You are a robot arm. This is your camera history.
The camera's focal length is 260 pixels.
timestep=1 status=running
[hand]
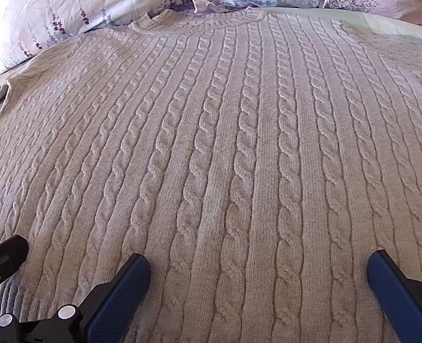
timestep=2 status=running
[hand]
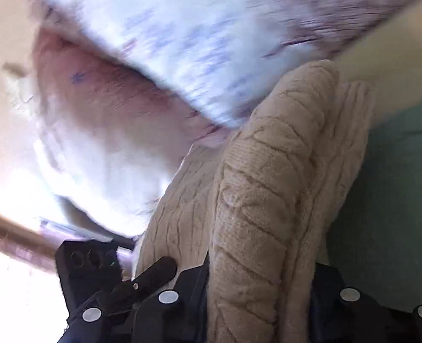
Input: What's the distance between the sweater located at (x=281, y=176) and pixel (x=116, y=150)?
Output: 33.1cm
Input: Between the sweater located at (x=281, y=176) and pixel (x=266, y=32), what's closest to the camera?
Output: The sweater located at (x=281, y=176)
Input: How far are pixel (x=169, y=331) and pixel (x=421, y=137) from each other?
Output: 13.6cm
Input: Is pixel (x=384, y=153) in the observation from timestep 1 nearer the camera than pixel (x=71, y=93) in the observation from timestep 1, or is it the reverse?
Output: Pixel (x=384, y=153) in the observation from timestep 1
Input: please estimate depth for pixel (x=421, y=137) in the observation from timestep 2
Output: 9.7cm
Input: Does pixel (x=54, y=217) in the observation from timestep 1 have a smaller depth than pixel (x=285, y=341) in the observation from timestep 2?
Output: No
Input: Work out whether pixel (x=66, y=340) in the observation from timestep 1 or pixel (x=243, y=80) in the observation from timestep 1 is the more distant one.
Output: Pixel (x=243, y=80) in the observation from timestep 1
